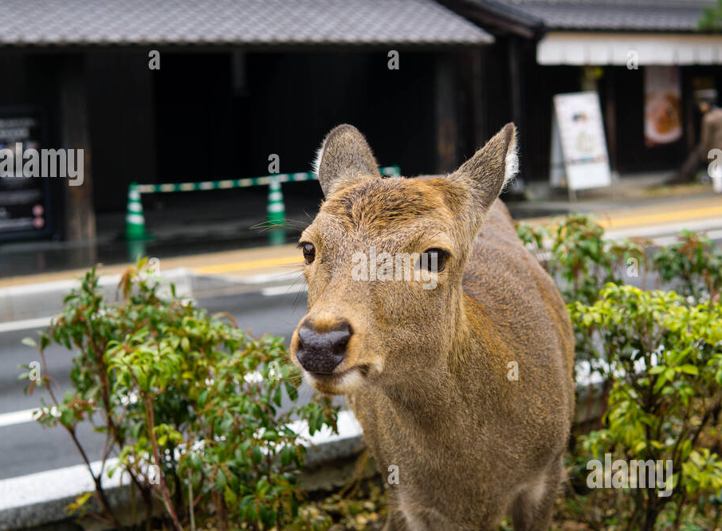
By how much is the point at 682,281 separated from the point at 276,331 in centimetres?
580

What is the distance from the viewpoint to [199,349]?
4.74 metres

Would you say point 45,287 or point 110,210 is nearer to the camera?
point 45,287

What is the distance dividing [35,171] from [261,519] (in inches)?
621

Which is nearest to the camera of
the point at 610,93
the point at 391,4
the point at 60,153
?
the point at 60,153

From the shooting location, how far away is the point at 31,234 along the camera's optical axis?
18.8 metres

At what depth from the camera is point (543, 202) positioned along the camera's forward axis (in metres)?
24.0

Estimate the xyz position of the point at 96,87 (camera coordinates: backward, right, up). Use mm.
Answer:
(-24291, -5844, 3925)

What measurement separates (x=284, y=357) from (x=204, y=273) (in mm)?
11271

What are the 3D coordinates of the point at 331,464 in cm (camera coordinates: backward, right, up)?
(-587, -16, -108)

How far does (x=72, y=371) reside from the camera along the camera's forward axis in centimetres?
504

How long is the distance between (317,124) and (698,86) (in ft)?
35.3

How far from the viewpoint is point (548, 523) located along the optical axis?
4318mm

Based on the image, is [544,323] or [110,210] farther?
[110,210]

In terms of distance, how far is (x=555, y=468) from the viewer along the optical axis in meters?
4.28

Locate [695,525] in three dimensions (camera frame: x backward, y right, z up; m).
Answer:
(-5.53, 1.73, -1.35)

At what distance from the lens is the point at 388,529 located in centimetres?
479

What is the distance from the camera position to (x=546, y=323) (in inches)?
176

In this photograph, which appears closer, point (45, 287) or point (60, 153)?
point (45, 287)

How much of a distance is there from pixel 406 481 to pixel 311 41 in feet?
53.8

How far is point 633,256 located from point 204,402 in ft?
8.82

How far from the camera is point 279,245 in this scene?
63.7 ft

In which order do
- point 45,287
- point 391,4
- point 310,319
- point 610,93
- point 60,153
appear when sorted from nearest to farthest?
point 310,319 < point 45,287 < point 60,153 < point 391,4 < point 610,93
